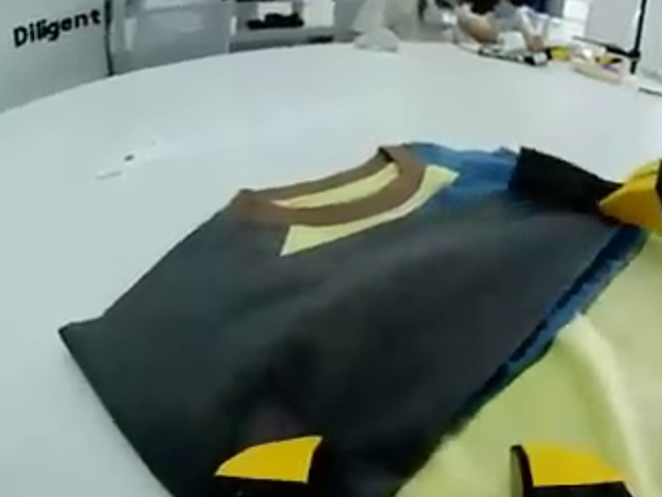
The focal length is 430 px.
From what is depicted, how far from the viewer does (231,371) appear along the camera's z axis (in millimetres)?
140

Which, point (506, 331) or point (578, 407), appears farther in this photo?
point (506, 331)

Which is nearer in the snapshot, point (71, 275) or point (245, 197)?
point (71, 275)

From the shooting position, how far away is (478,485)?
0.356ft

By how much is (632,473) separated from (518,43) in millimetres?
1161

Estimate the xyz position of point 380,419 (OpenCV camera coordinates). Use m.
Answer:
(0.014, 0.054, 0.127)

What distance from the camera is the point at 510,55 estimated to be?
3.290ft

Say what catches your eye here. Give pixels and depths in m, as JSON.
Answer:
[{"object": "template", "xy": [346, 301], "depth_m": 0.170}]

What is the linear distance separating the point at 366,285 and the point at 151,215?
0.156m

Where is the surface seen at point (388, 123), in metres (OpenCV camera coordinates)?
(0.054, -0.126, 0.413)

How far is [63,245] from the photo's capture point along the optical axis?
0.751ft

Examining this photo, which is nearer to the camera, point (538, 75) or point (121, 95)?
point (121, 95)

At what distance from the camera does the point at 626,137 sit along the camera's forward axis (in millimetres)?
448

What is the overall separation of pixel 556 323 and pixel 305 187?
0.579 feet

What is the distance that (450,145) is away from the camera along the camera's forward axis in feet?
1.176

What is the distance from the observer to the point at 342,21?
7.590ft

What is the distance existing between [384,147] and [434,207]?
0.094 meters

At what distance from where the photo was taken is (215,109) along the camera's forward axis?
1.528ft
